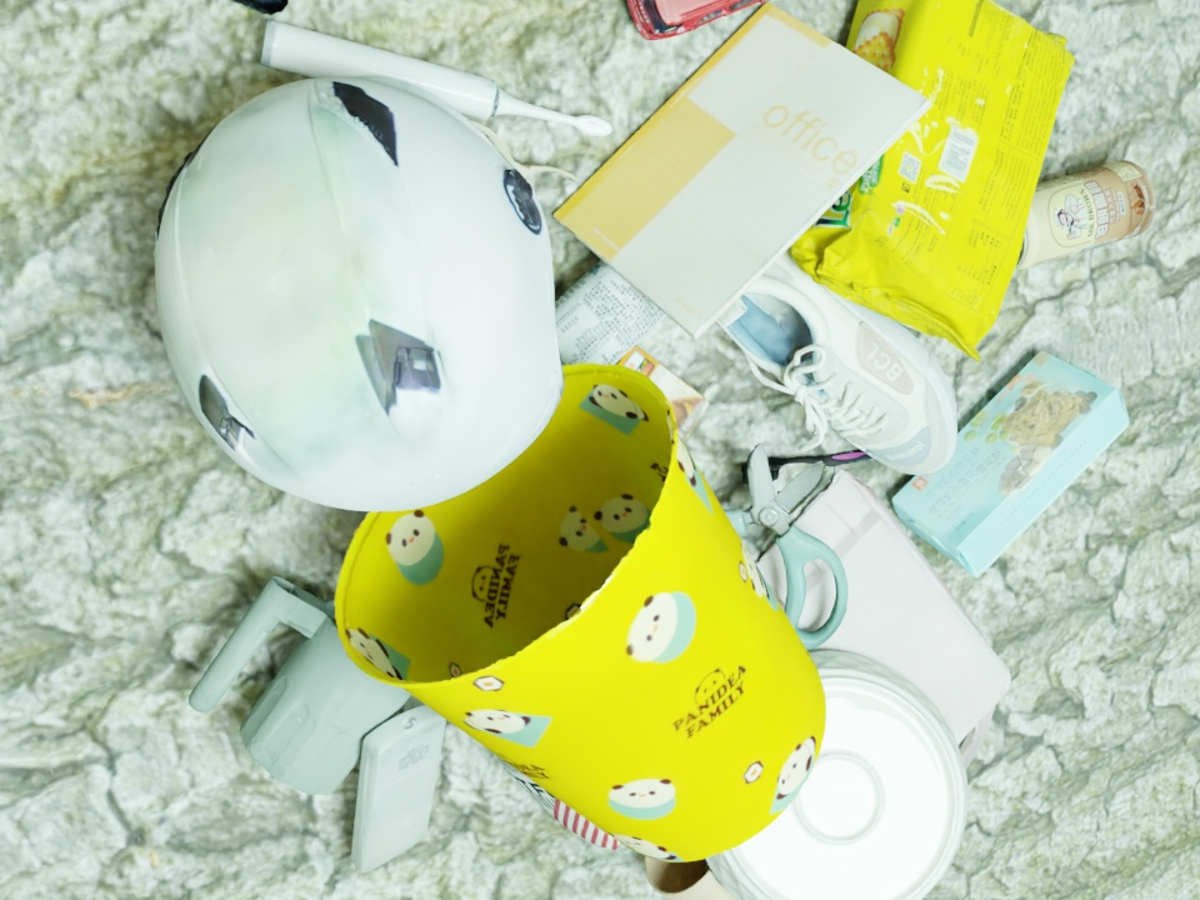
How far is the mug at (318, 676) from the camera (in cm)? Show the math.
Opposite edges: (225, 643), (360, 753)
Actual span parallel to the image plane ≈ 11.6 cm
Apparent span = √((360 - 225)² + (753 - 643)²) = 174 px
Focal length ≈ 1150 px
Depth = focal length · actual span / apparent span = 1150 · 11.6 / 174 = 76.7 cm
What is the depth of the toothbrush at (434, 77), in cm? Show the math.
Opposite edges: (264, 40), (608, 135)
Actual span parallel to the image plane ≈ 22.2 cm
Apparent span = √((608 - 264)² + (135 - 40)²) = 357 px
Depth = focal length · actual span / apparent span = 1150 · 22.2 / 357 = 71.5 cm
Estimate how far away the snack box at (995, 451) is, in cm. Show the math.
Opposite edges: (1095, 375), (928, 544)
Actual span parallel to the image plane ≈ 18.2 cm
Apparent span = √((1095 - 928)² + (544 - 375)²) = 238 px
Depth = focal length · actual span / apparent span = 1150 · 18.2 / 238 = 87.9 cm
